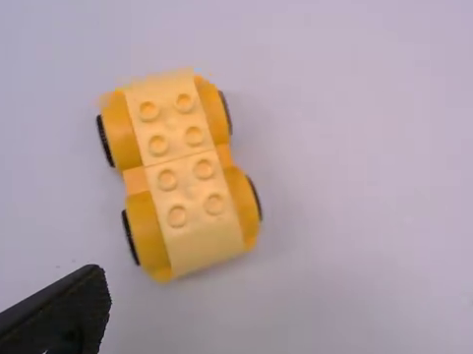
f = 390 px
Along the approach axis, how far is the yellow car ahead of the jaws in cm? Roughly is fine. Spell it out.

seven centimetres

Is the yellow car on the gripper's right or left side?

left

